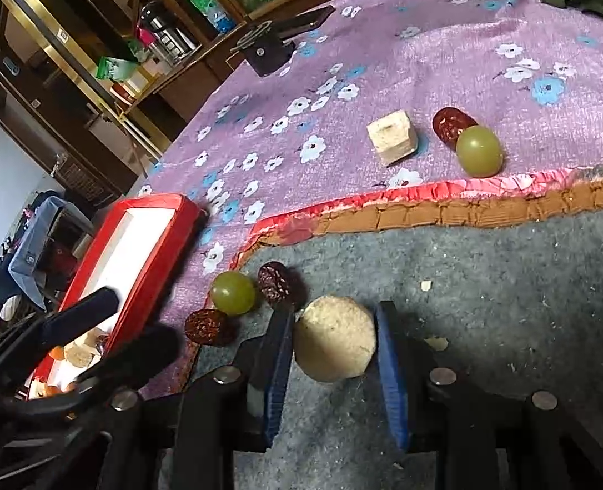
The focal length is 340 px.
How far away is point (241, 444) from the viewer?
68mm

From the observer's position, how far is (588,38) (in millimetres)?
141

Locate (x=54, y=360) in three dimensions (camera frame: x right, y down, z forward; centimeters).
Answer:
(-31.1, 14.7, 32.7)

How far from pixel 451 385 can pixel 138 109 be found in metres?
2.195

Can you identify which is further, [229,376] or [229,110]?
[229,110]

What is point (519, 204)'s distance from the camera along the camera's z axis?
0.393ft

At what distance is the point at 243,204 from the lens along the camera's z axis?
0.261 meters

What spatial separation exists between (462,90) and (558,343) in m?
0.170

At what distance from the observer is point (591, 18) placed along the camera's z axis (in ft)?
0.481

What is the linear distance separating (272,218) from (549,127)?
17.1 cm

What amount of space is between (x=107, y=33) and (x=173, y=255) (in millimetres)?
2149

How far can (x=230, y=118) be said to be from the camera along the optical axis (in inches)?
16.11

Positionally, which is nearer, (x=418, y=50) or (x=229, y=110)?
(x=418, y=50)

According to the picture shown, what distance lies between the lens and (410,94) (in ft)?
0.697

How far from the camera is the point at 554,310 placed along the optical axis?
94 mm

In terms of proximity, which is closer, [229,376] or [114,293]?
[229,376]

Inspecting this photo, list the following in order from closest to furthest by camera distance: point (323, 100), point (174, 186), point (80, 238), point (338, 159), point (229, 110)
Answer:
1. point (338, 159)
2. point (323, 100)
3. point (174, 186)
4. point (229, 110)
5. point (80, 238)

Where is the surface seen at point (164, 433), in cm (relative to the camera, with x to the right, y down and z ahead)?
(-3.2, 4.3, 6.6)

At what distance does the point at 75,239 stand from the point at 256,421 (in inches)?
160.89

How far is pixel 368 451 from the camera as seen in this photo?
108 millimetres

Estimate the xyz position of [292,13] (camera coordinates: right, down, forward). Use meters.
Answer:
(-0.052, -0.879, 1.089)

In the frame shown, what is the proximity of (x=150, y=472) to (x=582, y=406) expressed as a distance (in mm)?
122

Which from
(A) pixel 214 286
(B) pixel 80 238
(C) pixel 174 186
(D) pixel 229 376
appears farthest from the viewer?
(B) pixel 80 238
